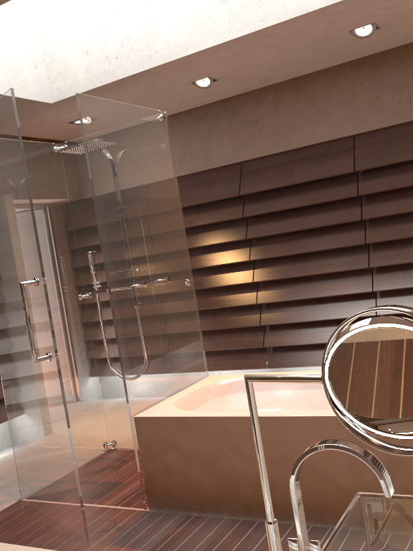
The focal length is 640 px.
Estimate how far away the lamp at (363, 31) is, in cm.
399.7
